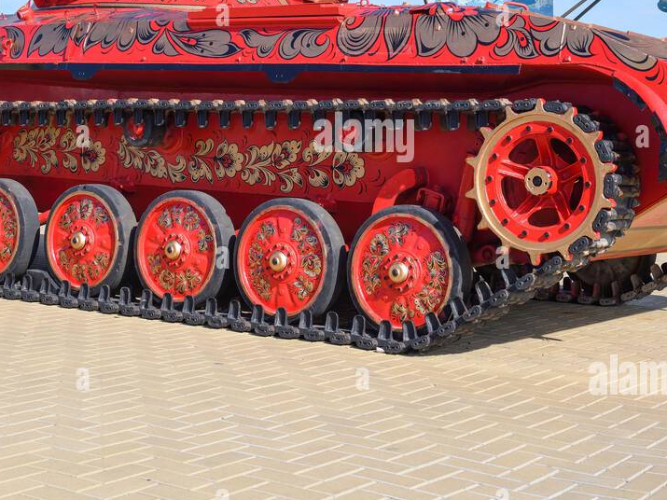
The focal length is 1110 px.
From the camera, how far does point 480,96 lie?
808cm

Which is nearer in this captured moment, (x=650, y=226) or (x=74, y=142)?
(x=650, y=226)

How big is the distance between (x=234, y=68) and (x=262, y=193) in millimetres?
1138

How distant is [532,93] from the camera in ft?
25.4

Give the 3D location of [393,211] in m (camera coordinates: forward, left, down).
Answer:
(8.07, -0.43, -0.28)

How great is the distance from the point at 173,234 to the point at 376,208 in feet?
6.13

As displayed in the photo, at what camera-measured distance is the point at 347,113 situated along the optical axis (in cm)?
840

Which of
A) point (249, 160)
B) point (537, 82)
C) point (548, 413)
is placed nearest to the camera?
point (548, 413)

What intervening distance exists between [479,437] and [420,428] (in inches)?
13.1

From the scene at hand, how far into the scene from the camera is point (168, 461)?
5174mm

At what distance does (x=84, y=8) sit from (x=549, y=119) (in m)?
5.30

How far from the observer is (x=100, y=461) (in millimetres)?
5150

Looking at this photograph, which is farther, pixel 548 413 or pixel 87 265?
pixel 87 265

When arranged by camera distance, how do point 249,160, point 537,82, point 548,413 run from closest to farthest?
point 548,413 < point 537,82 < point 249,160

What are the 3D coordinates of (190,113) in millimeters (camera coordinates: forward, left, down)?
(9490, 1217, -1166)

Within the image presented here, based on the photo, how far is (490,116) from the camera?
25.3 ft

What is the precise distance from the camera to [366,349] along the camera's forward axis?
26.8ft

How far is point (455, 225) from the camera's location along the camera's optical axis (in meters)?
8.09

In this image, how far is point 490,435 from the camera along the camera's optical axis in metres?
5.77

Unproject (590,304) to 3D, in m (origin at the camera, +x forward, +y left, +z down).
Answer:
(10.56, -2.43, 0.52)

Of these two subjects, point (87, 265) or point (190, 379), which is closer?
point (190, 379)

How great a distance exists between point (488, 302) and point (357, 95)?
2083mm

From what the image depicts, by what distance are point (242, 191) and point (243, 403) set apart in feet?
11.1
